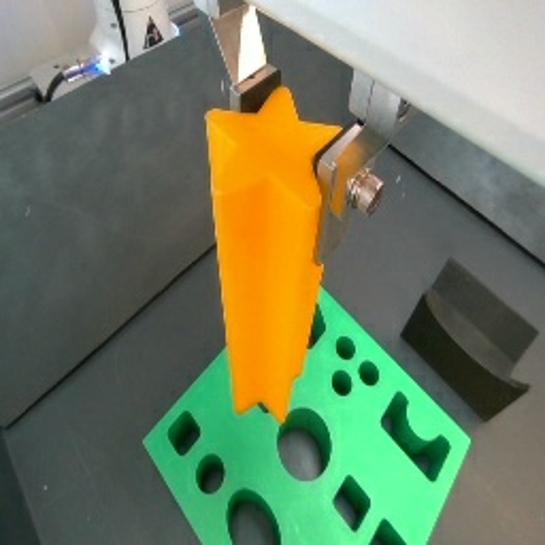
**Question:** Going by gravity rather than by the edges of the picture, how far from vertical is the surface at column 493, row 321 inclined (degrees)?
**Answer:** 33 degrees

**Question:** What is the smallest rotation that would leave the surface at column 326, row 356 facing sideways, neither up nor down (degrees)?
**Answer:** 89 degrees

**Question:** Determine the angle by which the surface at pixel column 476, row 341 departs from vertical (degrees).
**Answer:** 89 degrees

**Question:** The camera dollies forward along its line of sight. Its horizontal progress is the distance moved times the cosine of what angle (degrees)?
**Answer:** 53 degrees

